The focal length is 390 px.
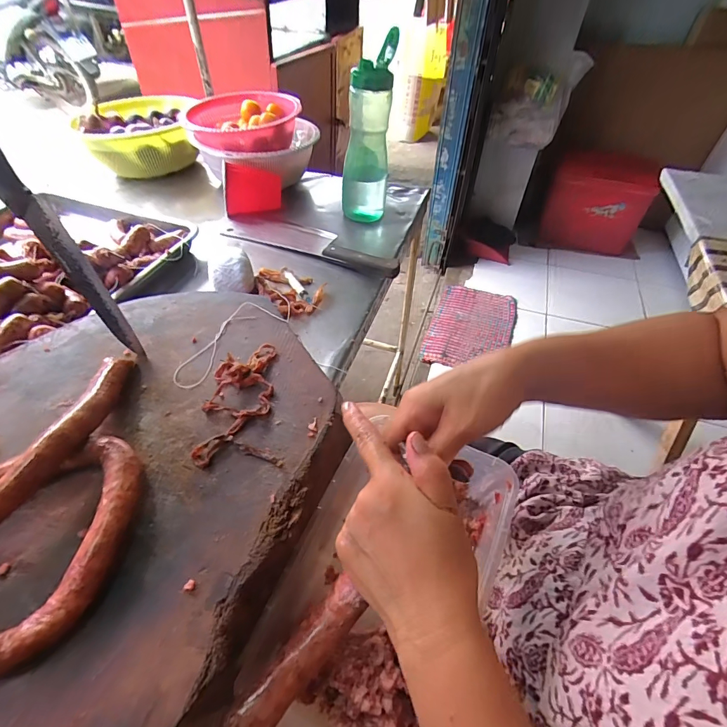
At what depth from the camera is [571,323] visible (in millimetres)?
1662

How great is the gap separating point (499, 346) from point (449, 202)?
675mm

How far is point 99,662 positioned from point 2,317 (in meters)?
0.42

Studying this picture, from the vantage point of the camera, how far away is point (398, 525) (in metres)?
0.24

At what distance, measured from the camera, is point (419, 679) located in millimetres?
223

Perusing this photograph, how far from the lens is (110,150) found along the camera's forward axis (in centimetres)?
82.7

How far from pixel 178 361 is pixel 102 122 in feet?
2.62

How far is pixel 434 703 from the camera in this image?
215 millimetres

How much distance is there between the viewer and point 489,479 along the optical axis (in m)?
0.42

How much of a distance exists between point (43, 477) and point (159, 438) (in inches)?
3.25

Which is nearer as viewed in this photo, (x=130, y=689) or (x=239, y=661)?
(x=130, y=689)

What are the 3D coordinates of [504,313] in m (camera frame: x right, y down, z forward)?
(0.583, -0.208, 1.630)

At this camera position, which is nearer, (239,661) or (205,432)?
(239,661)

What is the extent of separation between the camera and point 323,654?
10.78 inches

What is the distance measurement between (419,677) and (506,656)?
0.11 m

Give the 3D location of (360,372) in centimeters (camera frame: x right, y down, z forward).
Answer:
(-1.1, 3.2, 148.9)

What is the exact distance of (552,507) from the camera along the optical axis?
1.230 ft

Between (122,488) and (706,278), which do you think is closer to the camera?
(122,488)

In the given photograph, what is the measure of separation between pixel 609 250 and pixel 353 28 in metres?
1.67

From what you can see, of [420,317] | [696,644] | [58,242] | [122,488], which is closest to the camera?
[696,644]

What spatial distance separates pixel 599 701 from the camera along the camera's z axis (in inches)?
7.68

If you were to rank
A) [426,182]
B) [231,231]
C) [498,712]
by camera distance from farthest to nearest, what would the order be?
[426,182] → [231,231] → [498,712]

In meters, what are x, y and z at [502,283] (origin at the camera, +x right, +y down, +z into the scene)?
(0.625, -0.357, 1.773)
